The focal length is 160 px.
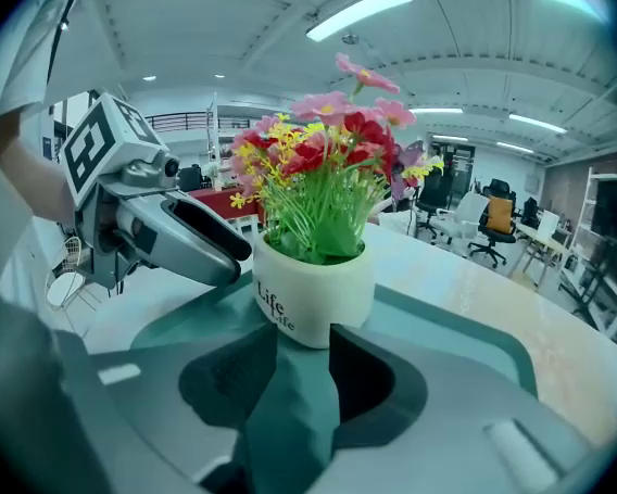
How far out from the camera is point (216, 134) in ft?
5.542

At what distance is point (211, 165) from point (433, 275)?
1695mm

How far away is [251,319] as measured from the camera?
159mm

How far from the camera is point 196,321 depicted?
0.148 m

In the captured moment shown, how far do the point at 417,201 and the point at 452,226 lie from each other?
1.025 metres

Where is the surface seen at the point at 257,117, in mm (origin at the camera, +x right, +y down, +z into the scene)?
(-836, -2180, 2284)

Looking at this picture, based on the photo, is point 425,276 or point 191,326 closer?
point 191,326

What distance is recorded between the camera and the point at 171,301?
0.555 feet

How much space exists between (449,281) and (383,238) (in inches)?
7.02

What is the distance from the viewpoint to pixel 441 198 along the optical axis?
7.726 feet

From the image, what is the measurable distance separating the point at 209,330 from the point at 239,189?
5.174ft

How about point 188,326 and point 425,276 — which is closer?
point 188,326

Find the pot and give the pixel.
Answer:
[315, 288]

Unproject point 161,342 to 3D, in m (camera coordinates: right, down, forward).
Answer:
(-0.158, 0.104, 0.126)

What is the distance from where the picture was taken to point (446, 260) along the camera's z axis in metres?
0.265

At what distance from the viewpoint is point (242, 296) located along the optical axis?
18.9 cm

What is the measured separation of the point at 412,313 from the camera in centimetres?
16.5
